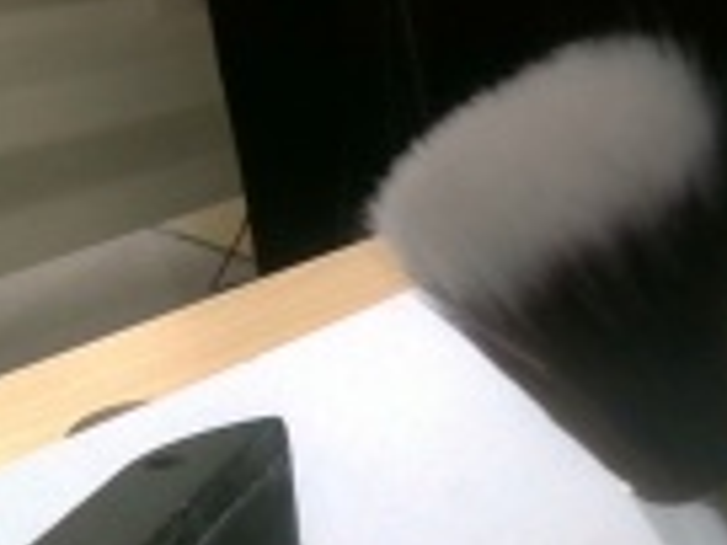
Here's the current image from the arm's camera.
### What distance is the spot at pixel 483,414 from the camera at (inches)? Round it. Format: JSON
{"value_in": 18}

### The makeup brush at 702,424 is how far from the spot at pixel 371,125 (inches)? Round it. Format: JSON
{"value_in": 58}

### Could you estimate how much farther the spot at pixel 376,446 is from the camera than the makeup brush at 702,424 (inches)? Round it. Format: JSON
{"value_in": 14}

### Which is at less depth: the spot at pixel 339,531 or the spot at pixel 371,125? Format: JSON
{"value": "spot at pixel 339,531"}

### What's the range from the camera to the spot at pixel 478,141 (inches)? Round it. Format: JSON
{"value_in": 3}

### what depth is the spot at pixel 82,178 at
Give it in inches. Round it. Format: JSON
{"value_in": 72}

